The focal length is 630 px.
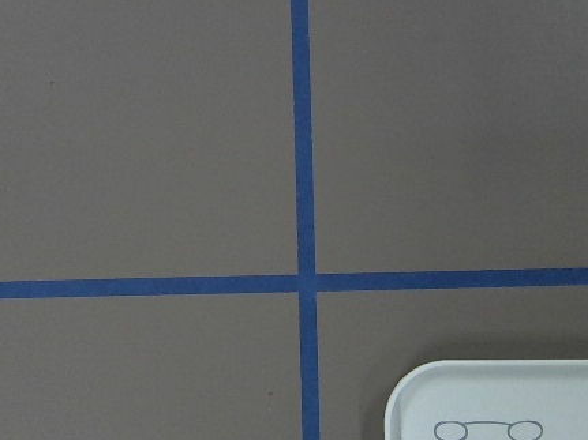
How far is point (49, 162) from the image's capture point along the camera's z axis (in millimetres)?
360

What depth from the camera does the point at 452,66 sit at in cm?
37.2

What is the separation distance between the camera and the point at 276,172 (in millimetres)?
364

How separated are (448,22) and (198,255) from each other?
19.6cm

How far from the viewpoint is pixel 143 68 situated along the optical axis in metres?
0.366

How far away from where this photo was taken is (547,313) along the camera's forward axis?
362 millimetres

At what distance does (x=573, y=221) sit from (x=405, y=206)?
9.5 cm

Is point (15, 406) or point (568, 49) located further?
point (568, 49)

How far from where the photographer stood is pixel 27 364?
0.351m

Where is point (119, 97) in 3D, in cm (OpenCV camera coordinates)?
(-10.0, -7.1, 36.4)

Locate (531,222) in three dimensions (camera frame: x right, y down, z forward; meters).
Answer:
(0.134, 0.002, 0.366)

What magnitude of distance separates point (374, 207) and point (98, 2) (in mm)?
199

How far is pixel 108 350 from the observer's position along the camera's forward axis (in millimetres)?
353

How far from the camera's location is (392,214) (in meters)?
0.364

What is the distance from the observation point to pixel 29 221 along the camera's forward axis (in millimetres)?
357

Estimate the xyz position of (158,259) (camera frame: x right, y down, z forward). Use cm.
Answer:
(-7.7, 2.3, 35.8)

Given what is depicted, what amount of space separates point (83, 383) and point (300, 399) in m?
0.123

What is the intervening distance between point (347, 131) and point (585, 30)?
0.486 feet

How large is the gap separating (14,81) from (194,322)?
174 mm
